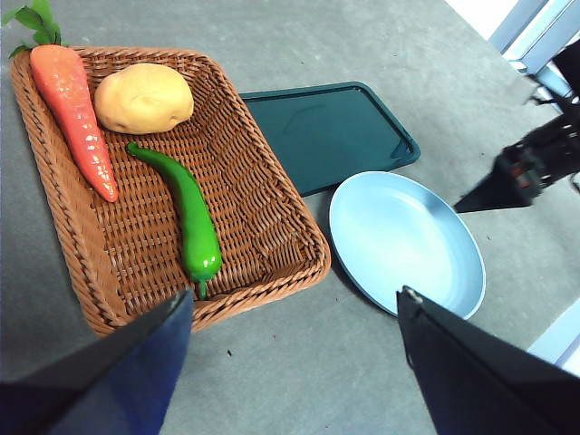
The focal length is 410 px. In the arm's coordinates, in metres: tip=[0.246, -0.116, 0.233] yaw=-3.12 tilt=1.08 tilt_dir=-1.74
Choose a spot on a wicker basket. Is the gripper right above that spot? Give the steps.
Wicker basket: at (272, 217)
Spot straight below the gripper: below the picture
Gap right in the picture ≈ 0.038 m
Gap up in the picture ≈ 0.185 m
Picture right, in the arm's axes = (cos(yaw), sin(yaw)) = (cos(-3.12), sin(-3.12)) = (-1.000, -0.022)
Picture up, in the arm's axes = (-sin(yaw), cos(yaw)) = (0.022, -1.000)
Move = gap right × picture right + gap up × picture up = 0.038 × (-1.000, -0.022) + 0.185 × (0.022, -1.000) = (-0.034, -0.186) m
New position = tip + move = (0.246, -0.116) + (-0.034, -0.186) = (0.212, -0.302) m
Length of the move = √((-0.034)² + (-0.186)²) = 0.189 m
Lined up (within 0.02 m)? 0.189 ≥ 0.02, so no
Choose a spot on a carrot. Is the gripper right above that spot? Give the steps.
Carrot: at (74, 115)
Spot straight below the gripper: below the picture
Gap right in the picture ≈ -0.143 m
Gap up in the picture ≈ 0.223 m
Picture right, in the arm's axes = (cos(yaw), sin(yaw)) = (cos(-3.12), sin(-3.12)) = (-1.000, -0.022)
Picture up, in the arm's axes = (-sin(yaw), cos(yaw)) = (0.022, -1.000)
Move = gap right × picture right + gap up × picture up = -0.143 × (-1.000, -0.022) + 0.223 × (0.022, -1.000) = (0.148, -0.220) m
New position = tip + move = (0.246, -0.116) + (0.148, -0.220) = (0.394, -0.336) m
Length of the move = √(0.148² + (-0.220)²) = 0.265 m
Lined up (within 0.02 m)? 0.265 ≥ 0.02, so no
